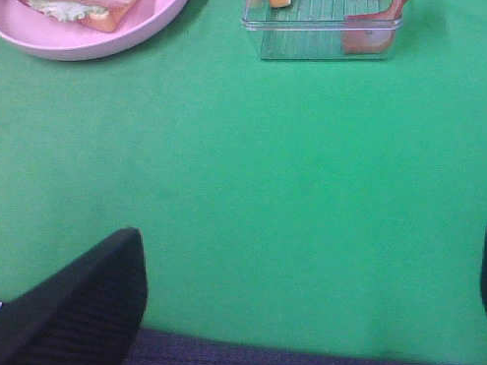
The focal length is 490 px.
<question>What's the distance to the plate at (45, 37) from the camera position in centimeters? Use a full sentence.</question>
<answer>In camera coordinates, the plate at (45, 37) has a depth of 46.5 cm.</answer>
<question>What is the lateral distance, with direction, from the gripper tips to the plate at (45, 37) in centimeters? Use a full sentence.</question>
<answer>The horizontal offset in the image from the tool tip to the plate at (45, 37) is 23.9 cm left.</answer>
